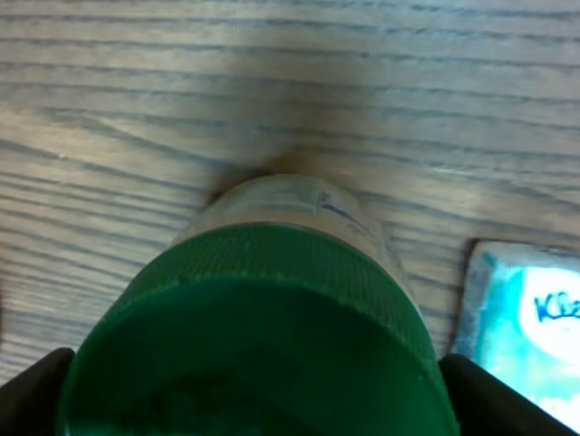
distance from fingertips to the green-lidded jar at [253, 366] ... 1.1 inches
